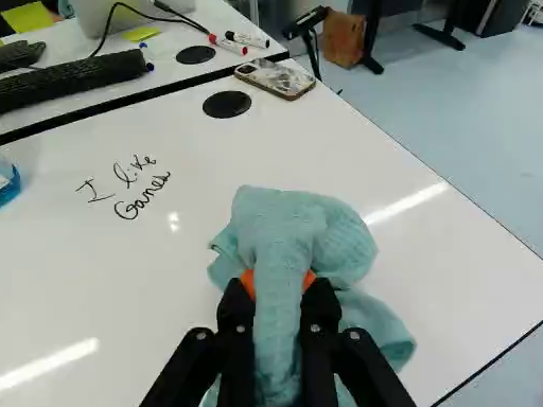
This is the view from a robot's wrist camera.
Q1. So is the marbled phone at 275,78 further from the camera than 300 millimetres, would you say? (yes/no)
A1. Yes

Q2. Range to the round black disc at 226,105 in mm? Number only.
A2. 479

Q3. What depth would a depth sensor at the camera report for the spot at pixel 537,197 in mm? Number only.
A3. 1274

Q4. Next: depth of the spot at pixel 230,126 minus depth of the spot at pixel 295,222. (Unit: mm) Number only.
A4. 282

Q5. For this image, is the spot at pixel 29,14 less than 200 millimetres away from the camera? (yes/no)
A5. No

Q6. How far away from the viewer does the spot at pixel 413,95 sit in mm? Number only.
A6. 1903

